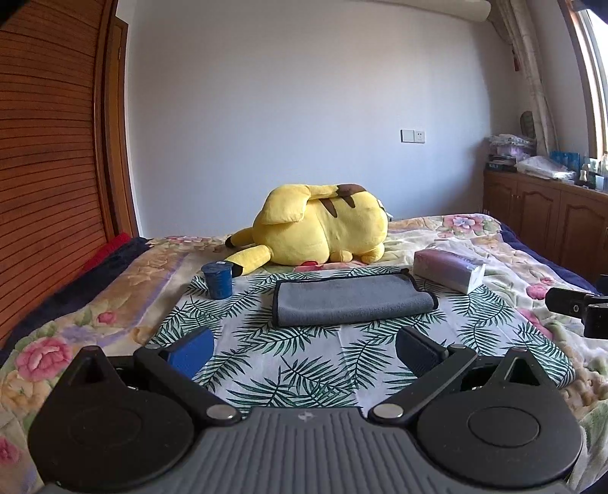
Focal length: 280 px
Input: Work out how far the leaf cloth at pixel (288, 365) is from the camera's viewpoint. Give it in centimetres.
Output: 37.0 centimetres
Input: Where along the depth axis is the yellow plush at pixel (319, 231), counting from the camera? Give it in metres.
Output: 0.751 metres
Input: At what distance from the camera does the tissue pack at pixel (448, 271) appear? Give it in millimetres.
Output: 545 millimetres
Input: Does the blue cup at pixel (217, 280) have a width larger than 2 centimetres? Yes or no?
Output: Yes
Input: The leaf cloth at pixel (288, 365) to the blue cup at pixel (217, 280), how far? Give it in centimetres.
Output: 25.4 centimetres
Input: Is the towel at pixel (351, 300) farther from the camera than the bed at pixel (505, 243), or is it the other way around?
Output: The bed
